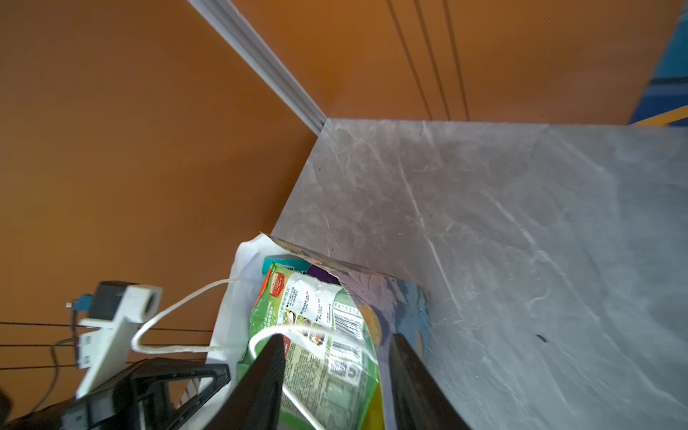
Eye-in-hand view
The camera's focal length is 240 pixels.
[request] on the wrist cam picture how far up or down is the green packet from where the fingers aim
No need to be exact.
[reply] Down by 130 mm.
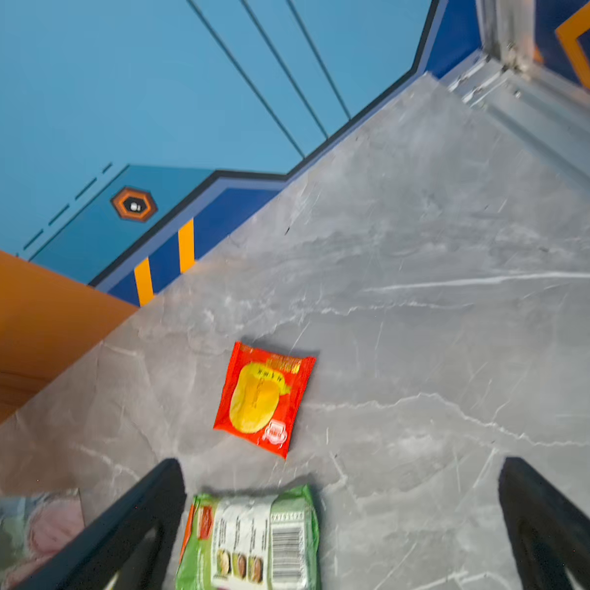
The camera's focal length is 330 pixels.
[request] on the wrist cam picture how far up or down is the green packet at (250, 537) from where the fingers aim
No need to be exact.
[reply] Down by 200 mm.
